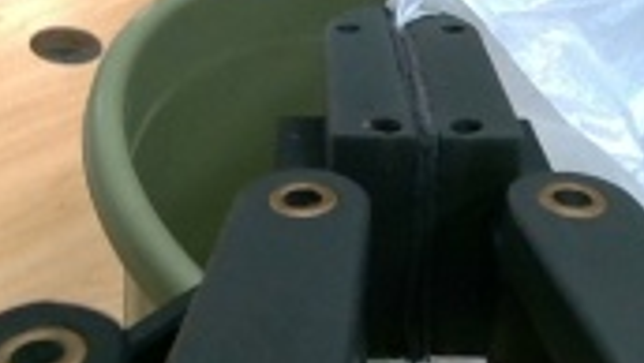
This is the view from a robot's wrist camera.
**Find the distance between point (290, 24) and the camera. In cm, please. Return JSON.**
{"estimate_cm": 30.0}

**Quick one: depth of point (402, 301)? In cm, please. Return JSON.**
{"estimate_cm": 9.3}

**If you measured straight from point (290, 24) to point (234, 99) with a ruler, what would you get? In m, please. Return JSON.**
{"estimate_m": 0.035}

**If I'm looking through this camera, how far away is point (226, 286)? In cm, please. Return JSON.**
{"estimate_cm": 6.7}

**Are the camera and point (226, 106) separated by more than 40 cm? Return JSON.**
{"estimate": false}

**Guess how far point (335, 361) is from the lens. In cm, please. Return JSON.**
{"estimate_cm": 6.1}

